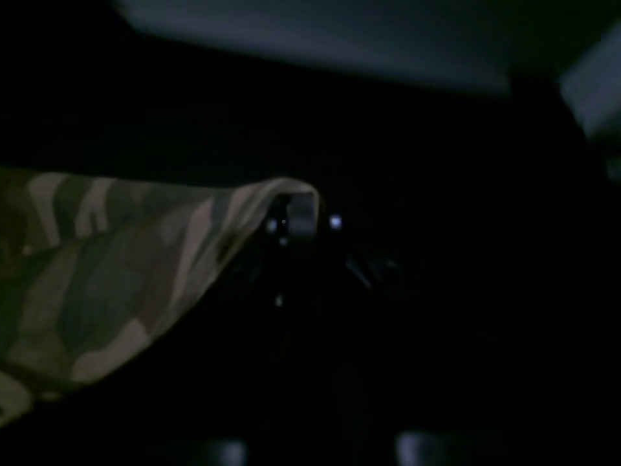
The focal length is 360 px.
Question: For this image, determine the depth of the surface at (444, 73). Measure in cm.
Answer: It's roughly 52.9 cm from the lens.

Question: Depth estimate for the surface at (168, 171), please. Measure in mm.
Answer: It's 324 mm away.

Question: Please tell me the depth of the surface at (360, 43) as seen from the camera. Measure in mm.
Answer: Looks like 500 mm.

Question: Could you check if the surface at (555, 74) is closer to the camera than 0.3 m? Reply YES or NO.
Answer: NO.

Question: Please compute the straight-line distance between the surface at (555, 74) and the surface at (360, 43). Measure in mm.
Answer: Somewhere around 308 mm.

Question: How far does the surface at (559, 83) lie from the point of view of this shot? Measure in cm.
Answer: 55.6 cm or so.

